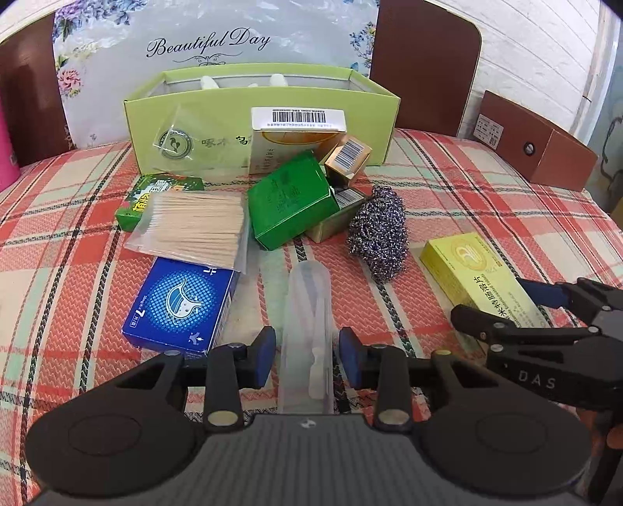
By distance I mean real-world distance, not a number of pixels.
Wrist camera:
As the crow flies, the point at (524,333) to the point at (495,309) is 60 millimetres.
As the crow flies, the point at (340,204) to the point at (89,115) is 404 millimetres.
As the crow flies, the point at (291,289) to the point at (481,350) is 137 millimetres.
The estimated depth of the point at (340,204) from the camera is 207 millimetres.
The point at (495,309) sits 170 millimetres from the camera.
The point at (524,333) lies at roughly 114 millimetres from the camera.
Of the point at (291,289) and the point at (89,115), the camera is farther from the point at (89,115).
